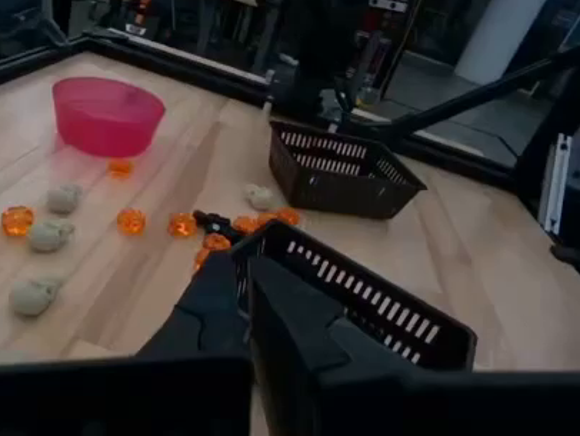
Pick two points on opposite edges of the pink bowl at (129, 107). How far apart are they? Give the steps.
Real span: about 10.1 cm
Edges: (55, 110), (157, 125)
Span in the image = sqrt((157 - 55)^2 + (125 - 110)^2) = 103 px
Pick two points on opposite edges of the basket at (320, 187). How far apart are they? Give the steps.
Real span: about 16.5 cm
Edges: (269, 160), (419, 190)
Span in the image = sqrt((419 - 269)^2 + (190 - 160)^2) = 153 px
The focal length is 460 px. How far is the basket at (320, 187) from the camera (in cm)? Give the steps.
Distance from the camera = focal length * real span / span in the image = 460 * 16.5 / 153 = 49.6 cm
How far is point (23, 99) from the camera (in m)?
0.53
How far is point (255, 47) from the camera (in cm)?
353.6
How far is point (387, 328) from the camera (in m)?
0.32
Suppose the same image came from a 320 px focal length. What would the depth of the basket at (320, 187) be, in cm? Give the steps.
Distance from the camera = focal length * real span / span in the image = 320 * 16.5 / 153 = 34.5 cm
